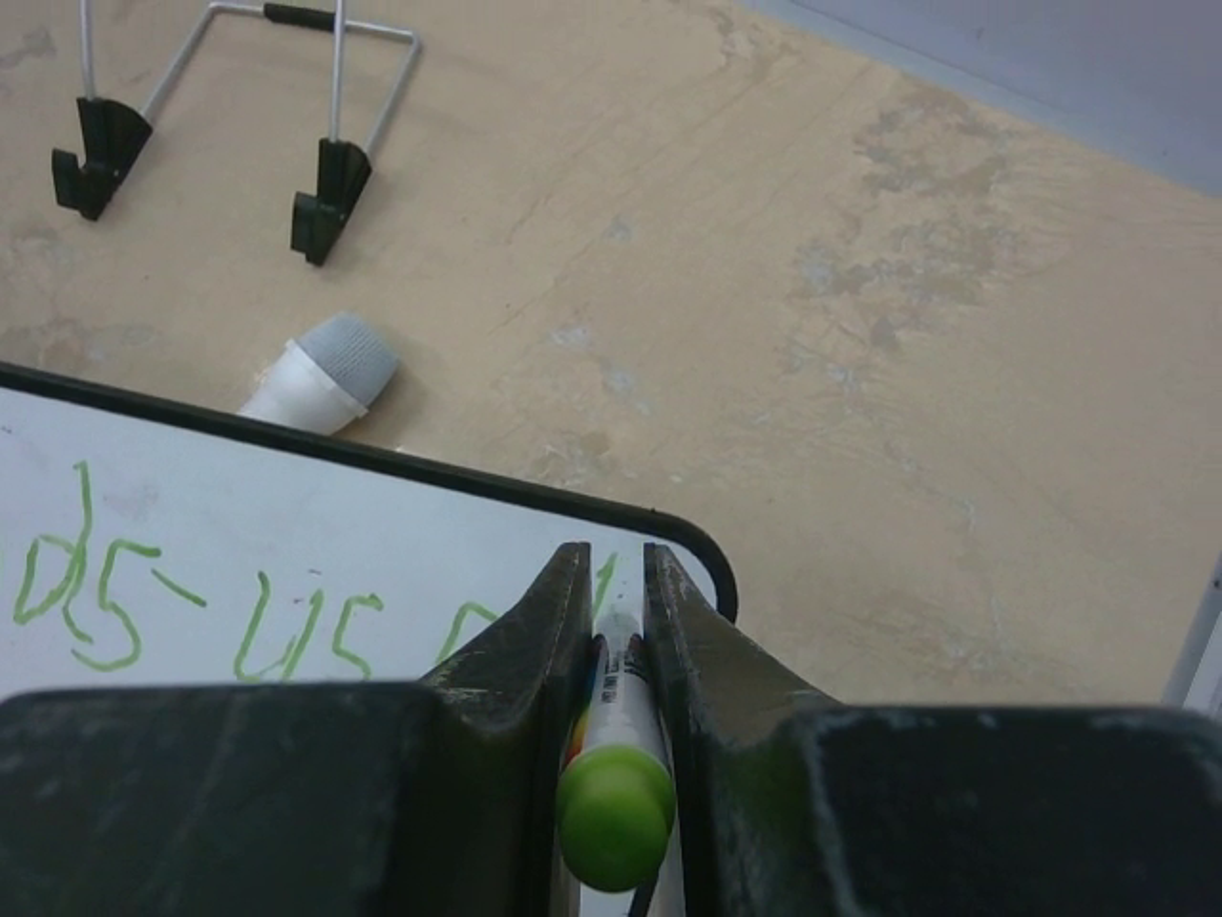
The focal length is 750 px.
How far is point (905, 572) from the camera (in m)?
0.351
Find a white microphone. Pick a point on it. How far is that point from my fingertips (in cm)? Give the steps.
Where the fingertips would meet: at (620, 561), depth ≈ 14.9 cm
White microphone: at (329, 373), depth ≈ 35.0 cm
Forward = object depth − fingertip depth = 35.0 − 14.9 = 20.1 cm
Right of the fingertips ≈ -13.8 cm
Down from the fingertips ≈ -6.4 cm
Total distance = √(forward² + right² + down²) = √(20.1² + (-13.8)² + (-6.4)²) = 25.2 cm
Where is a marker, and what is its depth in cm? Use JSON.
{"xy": [617, 788], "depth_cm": 7.6}
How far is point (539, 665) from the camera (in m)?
0.087
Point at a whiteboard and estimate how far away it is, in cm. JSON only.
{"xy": [184, 545], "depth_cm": 21.0}
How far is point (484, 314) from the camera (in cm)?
40.5
